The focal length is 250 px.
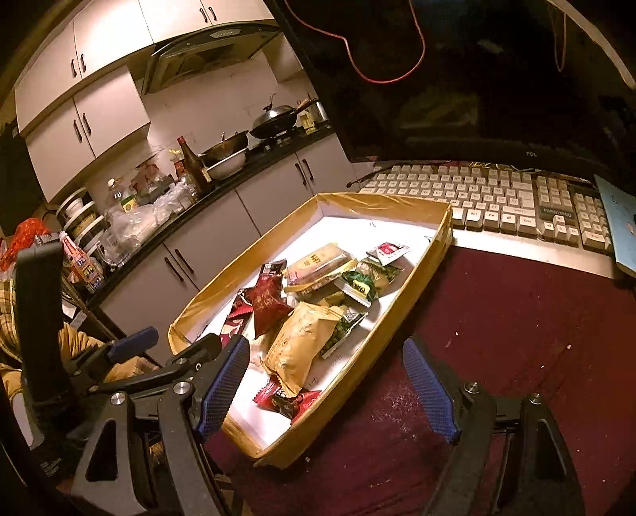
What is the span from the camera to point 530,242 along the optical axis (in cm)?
21.5

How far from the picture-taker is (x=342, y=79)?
0.332 meters

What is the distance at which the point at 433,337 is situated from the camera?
0.193 m

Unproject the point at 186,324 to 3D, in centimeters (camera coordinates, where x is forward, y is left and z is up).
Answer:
(28.1, 18.1, -6.9)

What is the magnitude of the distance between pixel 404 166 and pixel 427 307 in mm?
275

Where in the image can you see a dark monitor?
(457, 79)

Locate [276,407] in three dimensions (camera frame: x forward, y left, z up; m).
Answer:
(0.185, 0.041, -0.117)

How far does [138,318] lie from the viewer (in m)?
0.776

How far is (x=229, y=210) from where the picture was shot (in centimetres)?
98.1

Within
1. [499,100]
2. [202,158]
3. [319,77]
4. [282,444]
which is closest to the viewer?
[282,444]

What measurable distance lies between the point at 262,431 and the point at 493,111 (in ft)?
1.569

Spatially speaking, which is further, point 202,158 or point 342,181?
point 342,181

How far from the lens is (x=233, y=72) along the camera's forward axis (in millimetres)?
1182

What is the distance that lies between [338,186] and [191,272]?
37.35 inches

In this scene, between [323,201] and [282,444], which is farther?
[323,201]

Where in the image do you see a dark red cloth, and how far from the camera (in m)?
(496, 325), 0.173 m

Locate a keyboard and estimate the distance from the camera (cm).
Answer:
(496, 198), 26.2 cm

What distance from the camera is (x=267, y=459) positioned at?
124 mm

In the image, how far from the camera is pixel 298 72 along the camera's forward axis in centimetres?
131.0

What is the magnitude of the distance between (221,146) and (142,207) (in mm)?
500
